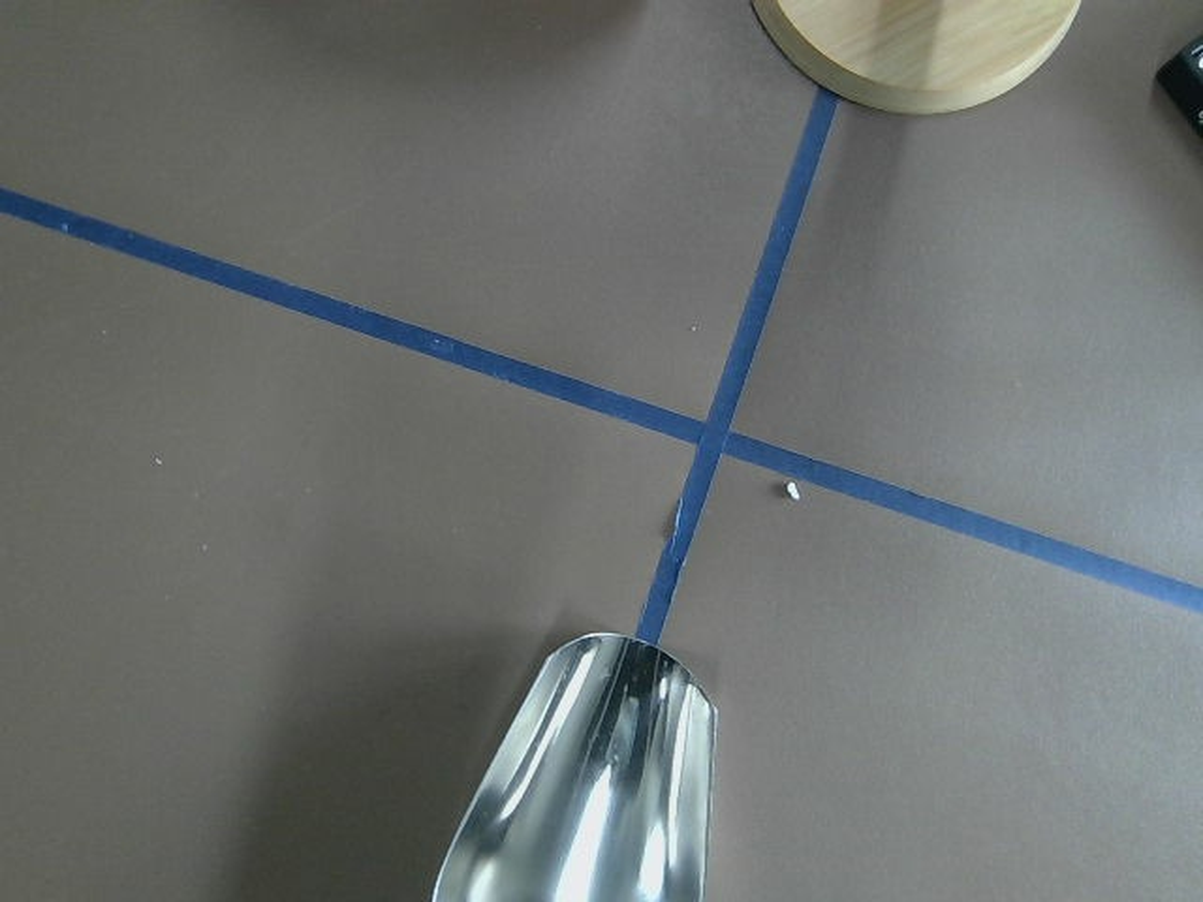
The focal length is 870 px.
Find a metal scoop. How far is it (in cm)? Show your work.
Position in the image: (591, 807)
Edges: (490, 765), (712, 779)
Apparent size = √((712 - 490)² + (779 - 765)²) = 222 px
Physical size ≈ 8.8 cm
Distance = focal length × physical size / apparent size = 870 × 8.8 / 222 = 34.5 cm
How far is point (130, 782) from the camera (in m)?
0.35
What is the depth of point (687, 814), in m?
0.34
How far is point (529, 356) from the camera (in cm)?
36.6
